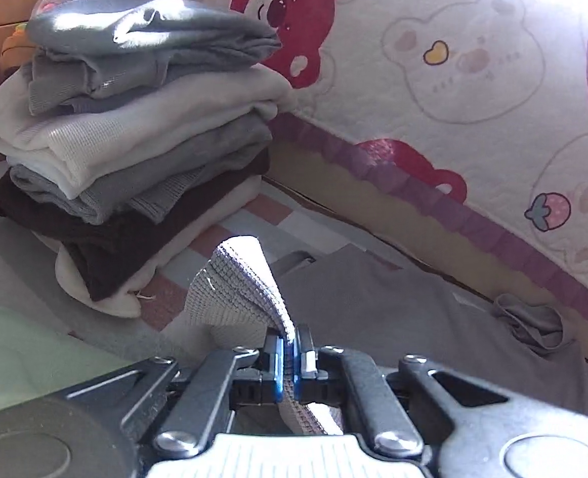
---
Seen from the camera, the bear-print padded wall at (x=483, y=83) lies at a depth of 18.5 inches.
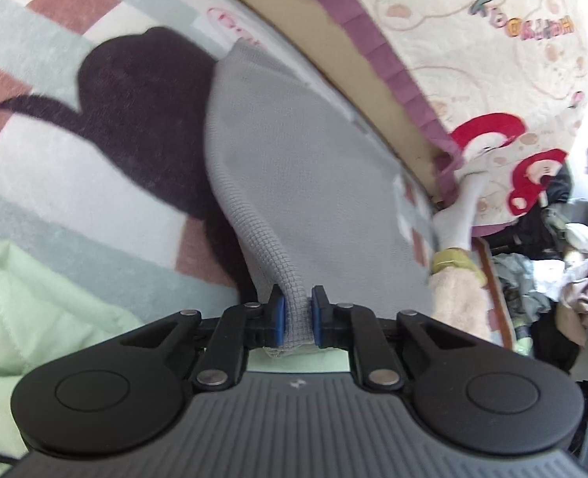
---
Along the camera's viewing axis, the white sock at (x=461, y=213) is 24.8 inches out.
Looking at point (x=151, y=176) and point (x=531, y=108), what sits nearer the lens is point (x=151, y=176).
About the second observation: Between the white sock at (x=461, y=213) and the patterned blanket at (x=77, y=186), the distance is 28.7 inches.
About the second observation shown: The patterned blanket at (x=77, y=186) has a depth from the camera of 4.9 inches.
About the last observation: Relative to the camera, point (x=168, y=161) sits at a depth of 7.0 inches.
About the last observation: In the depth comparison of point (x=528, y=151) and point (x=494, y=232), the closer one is point (x=528, y=151).
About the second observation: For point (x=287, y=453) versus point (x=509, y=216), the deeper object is point (x=509, y=216).
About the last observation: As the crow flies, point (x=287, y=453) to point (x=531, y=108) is 25.8 inches.
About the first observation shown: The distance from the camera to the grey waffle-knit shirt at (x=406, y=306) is 20.3 inches.
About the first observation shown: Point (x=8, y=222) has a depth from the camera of 16.1 inches.
